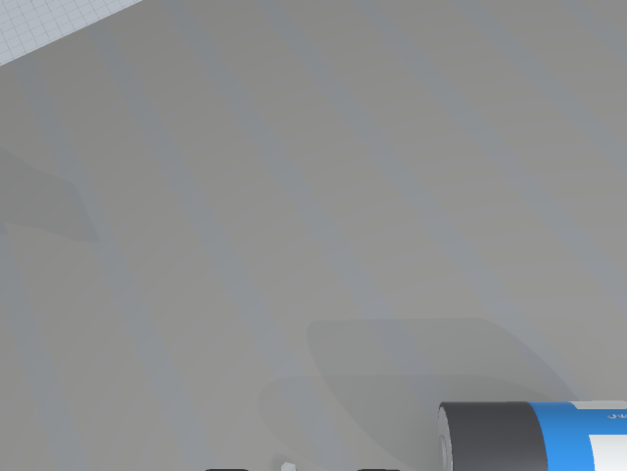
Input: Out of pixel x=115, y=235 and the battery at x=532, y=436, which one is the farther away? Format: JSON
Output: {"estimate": "pixel x=115, y=235"}
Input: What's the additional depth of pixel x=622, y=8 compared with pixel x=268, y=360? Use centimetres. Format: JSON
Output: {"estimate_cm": 6.2}
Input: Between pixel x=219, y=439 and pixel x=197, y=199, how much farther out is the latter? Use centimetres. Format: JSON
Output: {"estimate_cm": 4.5}
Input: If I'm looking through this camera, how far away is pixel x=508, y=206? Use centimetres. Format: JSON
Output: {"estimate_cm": 24.2}
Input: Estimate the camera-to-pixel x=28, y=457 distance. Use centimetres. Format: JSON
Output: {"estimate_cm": 21.3}
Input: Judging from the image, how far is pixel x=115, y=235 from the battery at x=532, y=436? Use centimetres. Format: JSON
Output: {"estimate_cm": 18.8}
